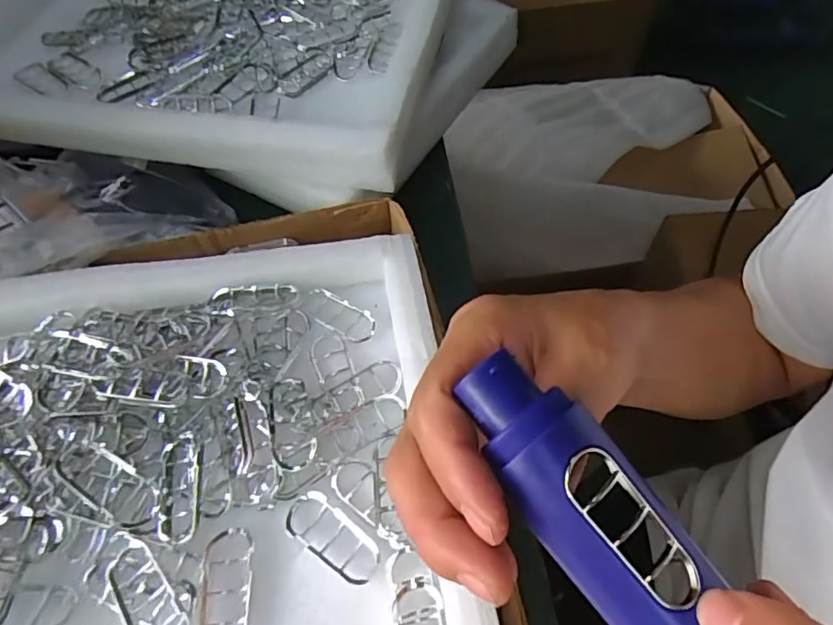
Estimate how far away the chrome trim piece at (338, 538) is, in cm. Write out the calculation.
Edges: (293, 502), (374, 572)
Actual span ≈ 5.1 cm
Apparent span = sqrt((374 - 293)^2 + (572 - 502)^2) = 107 px
Focal length ≈ 550 px
Depth = focal length * actual span / apparent span = 550 * 5.1 / 107 = 26.2 cm
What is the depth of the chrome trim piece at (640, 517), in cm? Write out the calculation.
Edges: (575, 456), (697, 601)
Actual span ≈ 5.6 cm
Apparent span = sqrt((697 - 575)^2 + (601 - 456)^2) = 189 px
Depth = focal length * actual span / apparent span = 550 * 5.6 / 189 = 16.3 cm
